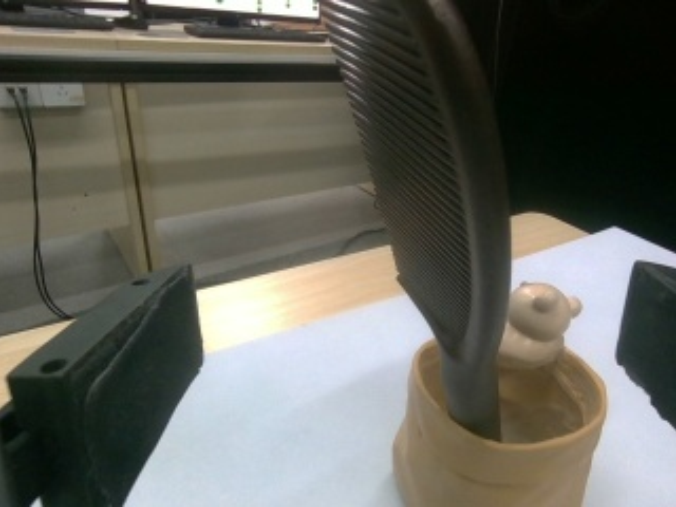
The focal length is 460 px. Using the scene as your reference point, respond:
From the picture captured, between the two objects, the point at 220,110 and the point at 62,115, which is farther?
the point at 220,110

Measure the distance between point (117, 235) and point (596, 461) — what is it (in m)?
1.578

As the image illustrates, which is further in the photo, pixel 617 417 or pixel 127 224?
pixel 127 224

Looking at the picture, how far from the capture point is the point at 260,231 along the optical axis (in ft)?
5.921

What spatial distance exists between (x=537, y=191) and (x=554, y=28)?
16.95 inches

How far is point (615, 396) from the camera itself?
276mm

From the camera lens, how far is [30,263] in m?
1.540

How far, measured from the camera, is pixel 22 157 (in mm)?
1098

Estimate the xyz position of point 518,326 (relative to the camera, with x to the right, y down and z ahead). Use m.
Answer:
(0.076, 0.031, 0.188)

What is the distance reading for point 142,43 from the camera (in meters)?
1.100

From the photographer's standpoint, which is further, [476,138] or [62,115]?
[62,115]

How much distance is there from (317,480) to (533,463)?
4.23 inches

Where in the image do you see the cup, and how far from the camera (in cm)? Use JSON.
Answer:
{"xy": [501, 444], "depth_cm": 14.8}

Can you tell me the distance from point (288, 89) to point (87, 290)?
34.00 inches

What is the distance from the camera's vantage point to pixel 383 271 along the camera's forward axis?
0.425 metres

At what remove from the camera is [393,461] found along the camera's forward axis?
0.697ft

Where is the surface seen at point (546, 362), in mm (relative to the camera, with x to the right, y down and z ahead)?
(90, 47, 192)

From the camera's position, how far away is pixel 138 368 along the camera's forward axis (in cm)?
7.2
